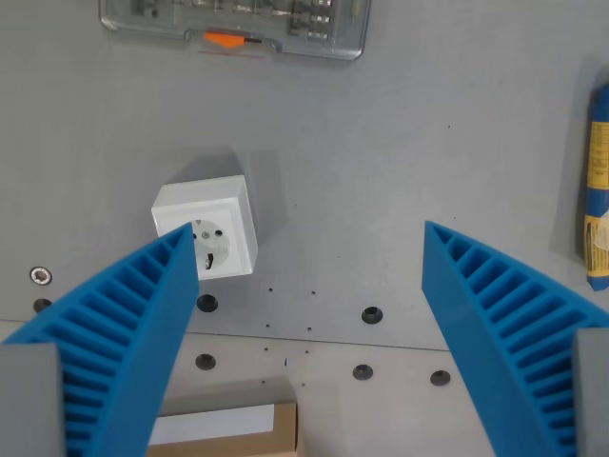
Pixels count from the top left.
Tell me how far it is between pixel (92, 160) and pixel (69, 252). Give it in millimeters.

I get 83 millimeters.

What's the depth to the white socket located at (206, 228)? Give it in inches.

Looks like 16.4 inches.

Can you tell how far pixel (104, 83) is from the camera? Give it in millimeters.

It's about 404 millimeters away.

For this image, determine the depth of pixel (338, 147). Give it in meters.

The depth is 0.426 meters.

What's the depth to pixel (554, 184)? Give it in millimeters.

441 millimeters.

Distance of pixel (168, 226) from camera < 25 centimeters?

nope

